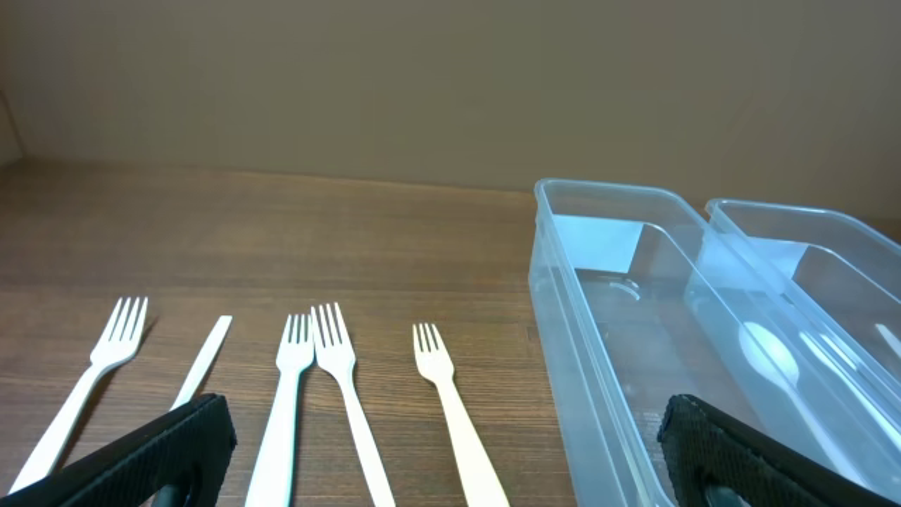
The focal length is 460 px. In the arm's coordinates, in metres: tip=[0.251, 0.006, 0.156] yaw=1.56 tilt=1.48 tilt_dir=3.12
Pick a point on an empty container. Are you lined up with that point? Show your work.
Empty container: at (591, 268)
Spot straight below the gripper: below the image
Error right in the image ≈ 0.156 m
Error up in the image ≈ 0.316 m
Image right, in the arm's axes = (cos(yaw), sin(yaw)) = (cos(1.56), sin(1.56)) = (0.011, 1.000)
Image up, in the arm's axes = (-sin(yaw), cos(yaw)) = (-1.000, 0.011)
Move = error right × image right + error up × image up = 0.156 × (0.011, 1.000) + 0.316 × (-1.000, 0.011) = (-0.314, 0.159) m
Target = tip + move = (0.251, 0.006) + (-0.314, 0.159) = (-0.063, 0.165) m
Distance to move = √((-0.314)² + 0.159²) = 0.352 m
Lined up (within 0.02 m)? 0.352 ≥ 0.02, so no
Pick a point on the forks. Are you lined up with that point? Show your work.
Forks: at (289, 389)
Spot straight below the gripper: below the image
Error right in the image ≈ -0.094 m
Error up in the image ≈ 0.152 m
Image right, in the arm's axes = (cos(yaw), sin(yaw)) = (cos(1.56), sin(1.56)) = (0.011, 1.000)
Image up, in the arm's axes = (-sin(yaw), cos(yaw)) = (-1.000, 0.011)
Move = error right × image right + error up × image up = -0.094 × (0.011, 1.000) + 0.152 × (-1.000, 0.011) = (-0.153, -0.092) m
Target = tip + move = (0.251, 0.006) + (-0.153, -0.092) = (0.098, -0.086) m
Distance to move = √((-0.153)² + (-0.092)²) = 0.179 m
Lined up (within 0.02 m)? 0.179 ≥ 0.02, so no
